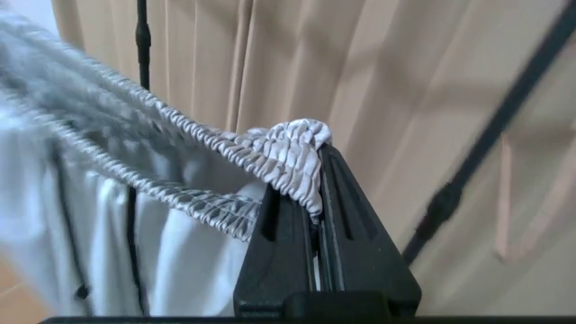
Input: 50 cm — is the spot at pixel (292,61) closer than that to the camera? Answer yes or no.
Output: No.
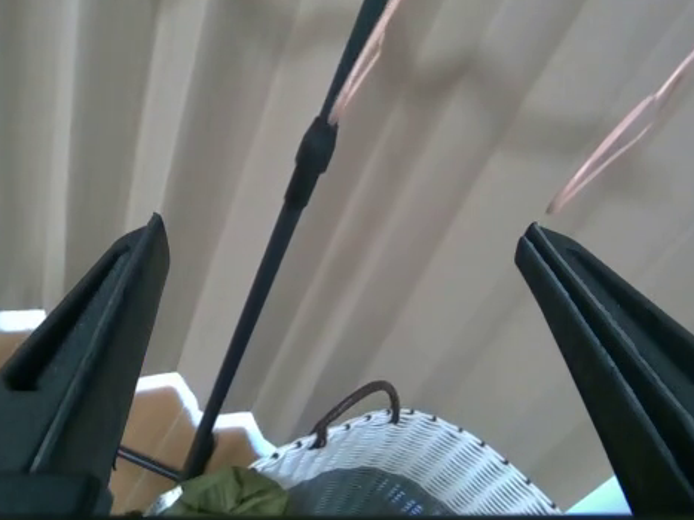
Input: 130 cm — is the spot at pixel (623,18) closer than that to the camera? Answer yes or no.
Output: Yes.
